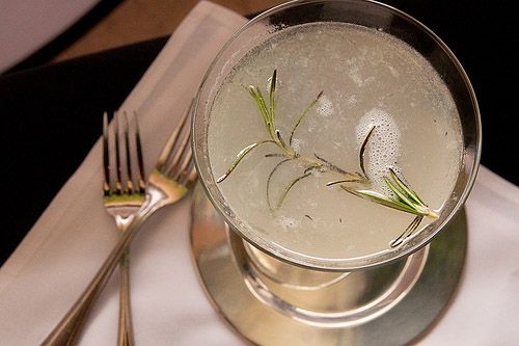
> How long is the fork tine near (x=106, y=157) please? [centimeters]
The span of the fork tine near (x=106, y=157) along its longest direction is 4.1 cm.
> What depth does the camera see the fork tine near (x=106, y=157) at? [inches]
The fork tine near (x=106, y=157) appears at a camera distance of 21.9 in.
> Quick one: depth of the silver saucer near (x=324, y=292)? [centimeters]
The estimated depth of the silver saucer near (x=324, y=292) from the camera is 54.6 cm.
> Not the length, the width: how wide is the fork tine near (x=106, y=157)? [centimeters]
The real-world width of the fork tine near (x=106, y=157) is close to 0.3 cm.
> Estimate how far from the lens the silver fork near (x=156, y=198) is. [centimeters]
From the lens, the silver fork near (x=156, y=198) is about 55.1 cm away.
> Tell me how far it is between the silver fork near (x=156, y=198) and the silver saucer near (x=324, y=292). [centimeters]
Measured point to point, the silver fork near (x=156, y=198) and the silver saucer near (x=324, y=292) are 9.3 cm apart.
